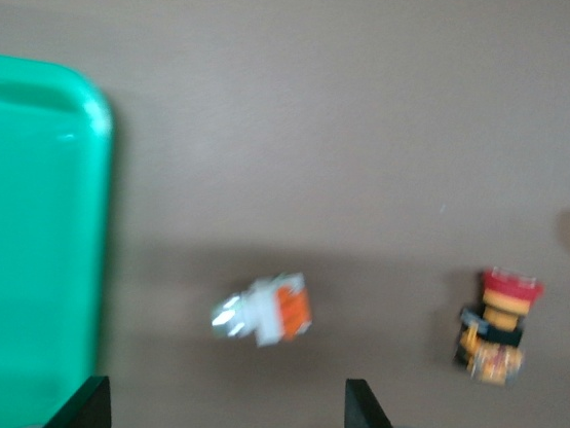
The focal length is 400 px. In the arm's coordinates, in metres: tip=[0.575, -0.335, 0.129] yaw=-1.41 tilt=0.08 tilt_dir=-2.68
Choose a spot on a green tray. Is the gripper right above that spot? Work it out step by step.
Green tray: pixel (16, 131)
Spot straight below the gripper: (235, 295)
Gap right in the picture ≈ -0.147 m
Gap up in the picture ≈ 0.119 m
Picture right, in the arm's axes = (cos(yaw), sin(yaw)) = (cos(-1.41), sin(-1.41)) = (0.160, -0.987)
Picture up, in the arm's axes = (-sin(yaw), cos(yaw)) = (0.987, 0.160)
Move = gap right × picture right + gap up × picture up = -0.147 × (0.160, -0.987) + 0.119 × (0.987, 0.160) = (0.094, 0.164) m
New position = tip + move = (0.575, -0.335) + (0.094, 0.164) = (0.669, -0.171) m
Length of the move = √(0.094² + 0.164²) = 0.189 m
Lined up (within 0.02 m)? 0.189 ≥ 0.02, so no
